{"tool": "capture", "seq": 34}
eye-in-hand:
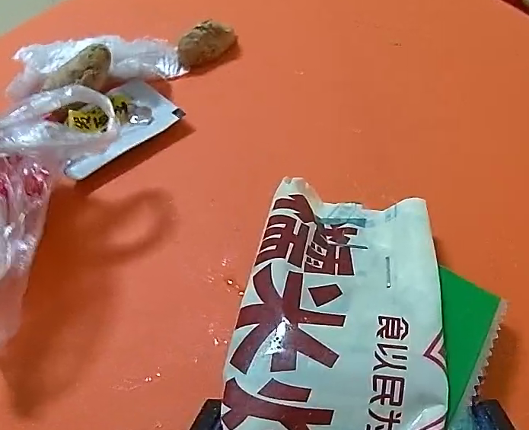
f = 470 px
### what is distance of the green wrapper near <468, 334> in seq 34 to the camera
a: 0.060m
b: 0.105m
b

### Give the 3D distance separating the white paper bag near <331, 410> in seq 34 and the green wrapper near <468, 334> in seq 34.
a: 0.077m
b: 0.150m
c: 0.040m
c

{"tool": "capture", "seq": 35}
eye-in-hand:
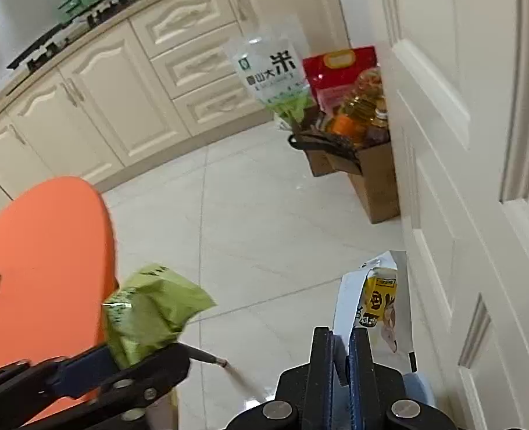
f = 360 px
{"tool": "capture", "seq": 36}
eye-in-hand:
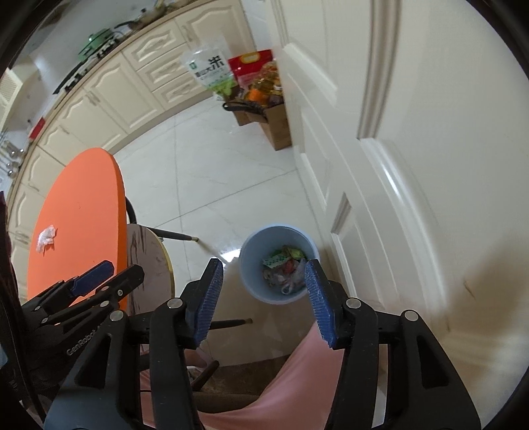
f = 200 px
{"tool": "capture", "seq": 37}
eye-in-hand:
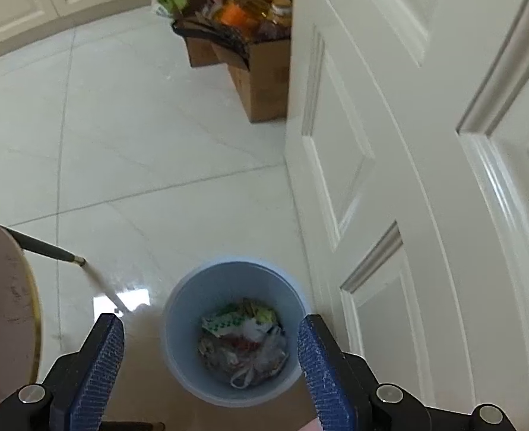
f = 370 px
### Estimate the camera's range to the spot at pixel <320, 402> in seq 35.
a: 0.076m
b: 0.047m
a

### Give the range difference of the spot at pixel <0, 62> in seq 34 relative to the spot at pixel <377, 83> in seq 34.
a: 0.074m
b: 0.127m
b

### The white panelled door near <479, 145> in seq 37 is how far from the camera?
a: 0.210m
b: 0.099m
a

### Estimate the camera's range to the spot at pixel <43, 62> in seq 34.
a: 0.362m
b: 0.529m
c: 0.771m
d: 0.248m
d

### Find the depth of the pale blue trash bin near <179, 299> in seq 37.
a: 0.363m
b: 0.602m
b

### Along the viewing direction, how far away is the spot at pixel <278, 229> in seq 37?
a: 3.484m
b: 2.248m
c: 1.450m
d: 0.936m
d

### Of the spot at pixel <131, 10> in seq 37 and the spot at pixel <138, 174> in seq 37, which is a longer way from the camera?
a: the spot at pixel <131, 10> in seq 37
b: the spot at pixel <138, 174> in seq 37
a

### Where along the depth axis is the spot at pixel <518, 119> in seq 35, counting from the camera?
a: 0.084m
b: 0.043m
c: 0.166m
c

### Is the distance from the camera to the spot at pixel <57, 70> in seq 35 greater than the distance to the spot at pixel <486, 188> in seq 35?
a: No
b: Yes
b

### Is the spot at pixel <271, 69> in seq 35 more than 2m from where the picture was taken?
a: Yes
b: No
b

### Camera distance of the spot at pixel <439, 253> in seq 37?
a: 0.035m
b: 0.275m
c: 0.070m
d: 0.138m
b

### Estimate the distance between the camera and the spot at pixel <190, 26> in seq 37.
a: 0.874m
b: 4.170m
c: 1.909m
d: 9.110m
a

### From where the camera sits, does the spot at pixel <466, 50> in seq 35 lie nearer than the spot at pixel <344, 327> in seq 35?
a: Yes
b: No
b

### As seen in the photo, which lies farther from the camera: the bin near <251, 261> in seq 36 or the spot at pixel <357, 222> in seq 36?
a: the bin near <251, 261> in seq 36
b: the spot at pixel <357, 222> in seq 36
a

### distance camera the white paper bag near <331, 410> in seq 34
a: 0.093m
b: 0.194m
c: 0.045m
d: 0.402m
a

